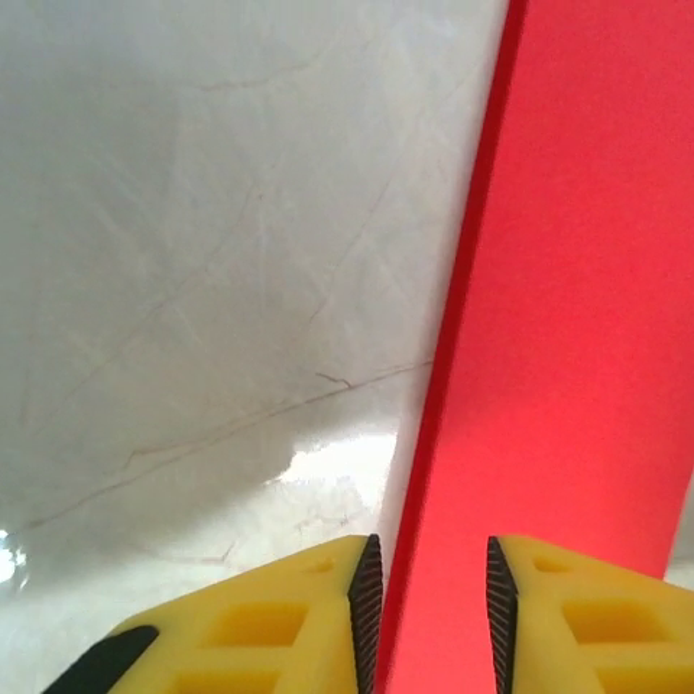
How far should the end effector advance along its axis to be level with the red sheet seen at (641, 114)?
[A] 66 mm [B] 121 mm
A
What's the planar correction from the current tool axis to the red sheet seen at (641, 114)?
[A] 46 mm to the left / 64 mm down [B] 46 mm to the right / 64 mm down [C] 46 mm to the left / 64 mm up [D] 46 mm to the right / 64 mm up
D
